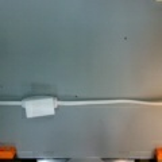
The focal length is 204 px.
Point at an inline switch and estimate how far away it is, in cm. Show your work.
Pixel: (39, 107)
Endpoints: (39, 96), (39, 116)
Size in the image = 116 − 96 = 20 px
True size ≈ 3.4 cm
Depth = focal length × true size / size in the image = 204 × 3.4 / 20 = 34.7 cm
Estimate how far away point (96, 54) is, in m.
0.32
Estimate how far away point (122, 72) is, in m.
0.33
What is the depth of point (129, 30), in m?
0.31
